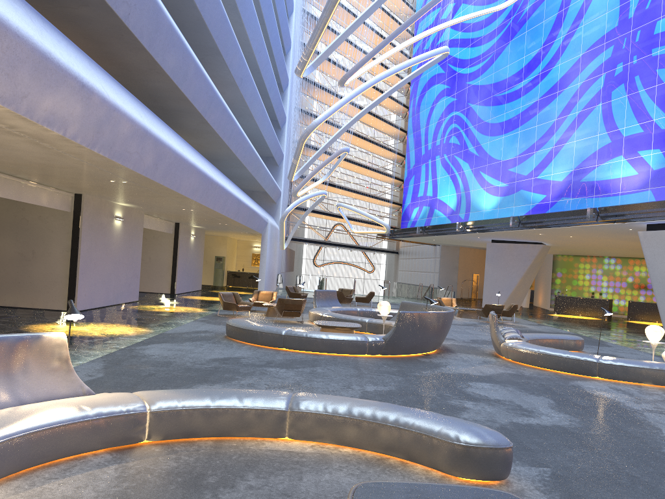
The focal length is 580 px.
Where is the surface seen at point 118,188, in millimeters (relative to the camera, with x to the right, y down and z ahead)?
(-5487, -2078, 14759)

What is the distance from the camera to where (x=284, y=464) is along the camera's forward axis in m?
5.16

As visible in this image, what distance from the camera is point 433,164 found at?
38.2m

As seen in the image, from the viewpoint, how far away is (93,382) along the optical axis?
25.8 ft

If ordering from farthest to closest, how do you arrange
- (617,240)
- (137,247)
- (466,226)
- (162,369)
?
(466,226), (617,240), (137,247), (162,369)

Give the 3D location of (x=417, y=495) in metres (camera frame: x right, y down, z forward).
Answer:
(0.54, 1.43, 3.64)

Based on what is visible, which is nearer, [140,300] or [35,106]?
[35,106]

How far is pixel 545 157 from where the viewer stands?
27.2m

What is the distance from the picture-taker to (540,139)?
2763 cm

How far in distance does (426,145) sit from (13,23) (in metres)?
34.9

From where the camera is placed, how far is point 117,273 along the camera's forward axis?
1977cm

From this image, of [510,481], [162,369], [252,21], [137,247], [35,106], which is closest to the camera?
[510,481]

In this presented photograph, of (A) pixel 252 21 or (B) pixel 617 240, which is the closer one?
(A) pixel 252 21

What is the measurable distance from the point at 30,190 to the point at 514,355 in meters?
12.3

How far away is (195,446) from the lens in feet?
18.0

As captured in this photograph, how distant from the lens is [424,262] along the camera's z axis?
51562mm

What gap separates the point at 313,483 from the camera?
4.76 meters

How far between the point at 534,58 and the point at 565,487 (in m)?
27.6

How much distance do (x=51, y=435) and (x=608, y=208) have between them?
2079 cm

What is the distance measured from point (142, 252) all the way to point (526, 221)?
58.8ft

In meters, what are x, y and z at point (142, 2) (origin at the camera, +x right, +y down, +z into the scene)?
(-3.54, -4.96, 10.73)

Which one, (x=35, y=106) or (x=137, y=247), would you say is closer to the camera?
(x=35, y=106)

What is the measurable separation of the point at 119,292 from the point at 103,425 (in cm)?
1603
